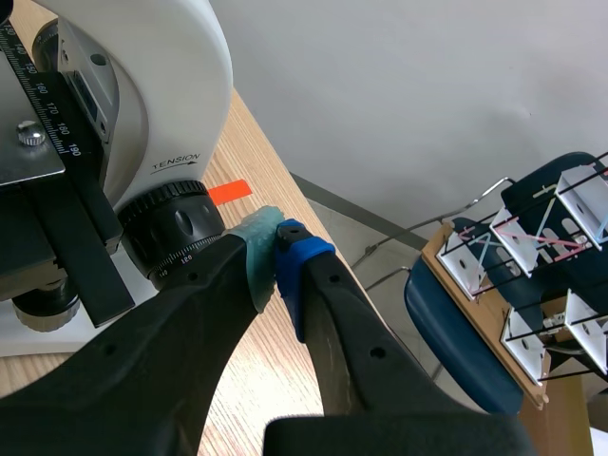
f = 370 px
The actual distance between the point at (273, 24) and the point at (516, 332) is close to 103 centimeters.
The point at (522, 208) appears at a camera distance of 98 centimeters.
The point at (361, 207) is at a depth of 148 centimeters.
Along the camera's viewing axis, the point at (461, 56) is 91 centimeters out.
Looking through the camera, the point at (421, 29) is about 87 centimeters away.
The range from the camera to the point at (273, 24) is 88 centimeters.
The distance between the lens and the point at (516, 332) is 102 centimeters.
In this image, the depth of the point at (167, 221) is roughly 19 centimeters.
